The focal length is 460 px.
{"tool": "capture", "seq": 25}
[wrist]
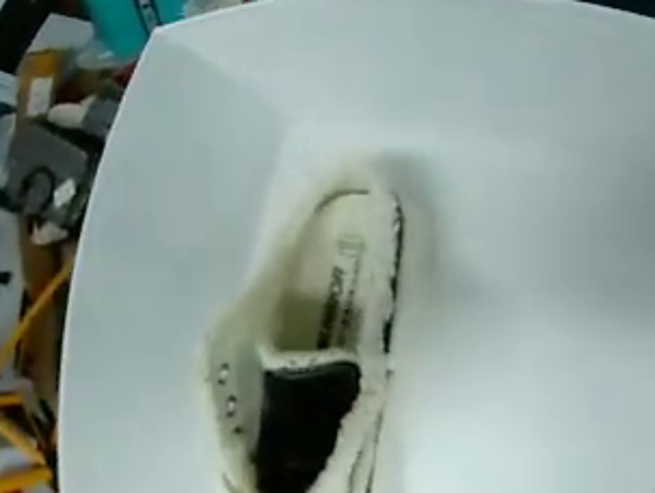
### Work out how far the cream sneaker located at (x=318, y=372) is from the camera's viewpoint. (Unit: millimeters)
212 mm

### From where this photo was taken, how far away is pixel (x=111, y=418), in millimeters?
213 mm

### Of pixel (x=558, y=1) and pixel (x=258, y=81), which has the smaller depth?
pixel (x=558, y=1)

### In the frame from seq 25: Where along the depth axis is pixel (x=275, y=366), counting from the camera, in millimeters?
211 mm

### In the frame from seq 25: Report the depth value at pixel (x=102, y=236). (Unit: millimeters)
202 mm

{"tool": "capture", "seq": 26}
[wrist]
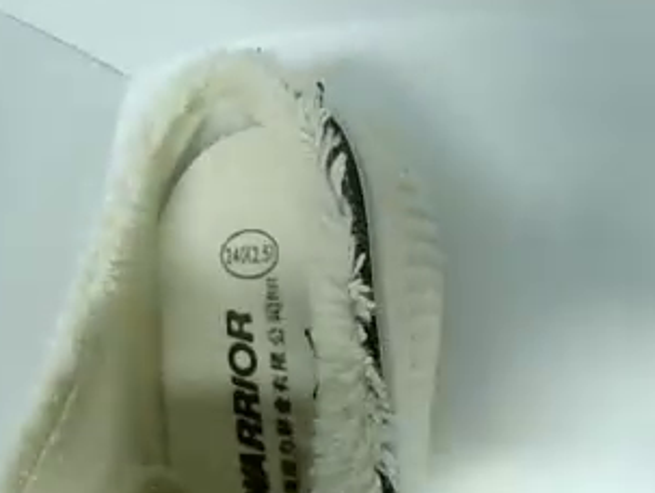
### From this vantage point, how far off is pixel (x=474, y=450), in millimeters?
115 mm

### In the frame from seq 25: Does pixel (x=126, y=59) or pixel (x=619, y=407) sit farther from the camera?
pixel (x=126, y=59)

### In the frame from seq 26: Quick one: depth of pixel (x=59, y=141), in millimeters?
140 mm

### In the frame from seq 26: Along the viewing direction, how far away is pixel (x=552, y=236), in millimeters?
116 mm

